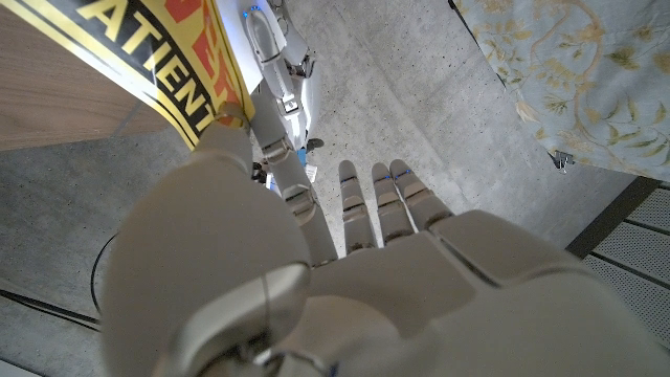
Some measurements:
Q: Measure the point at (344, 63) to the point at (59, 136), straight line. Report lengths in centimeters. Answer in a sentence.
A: Between the point at (344, 63) and the point at (59, 136), the distance is 64.5 centimeters.
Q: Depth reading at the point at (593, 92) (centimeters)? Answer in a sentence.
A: From where the picture was taken, the point at (593, 92) is about 51.1 centimeters away.
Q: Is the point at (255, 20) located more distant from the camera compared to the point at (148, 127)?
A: No.
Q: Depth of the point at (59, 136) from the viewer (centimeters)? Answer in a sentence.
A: By my estimate, the point at (59, 136) is 33.1 centimeters from the camera.
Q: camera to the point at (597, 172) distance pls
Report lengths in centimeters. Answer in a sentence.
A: The point at (597, 172) has a depth from the camera of 105.8 centimeters.
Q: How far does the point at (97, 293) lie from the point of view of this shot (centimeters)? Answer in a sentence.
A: Along the camera's viewing axis, the point at (97, 293) is 74.5 centimeters out.
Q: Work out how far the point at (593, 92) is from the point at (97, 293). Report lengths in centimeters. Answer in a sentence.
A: The segment joining the point at (593, 92) and the point at (97, 293) has a length of 143.0 centimeters.
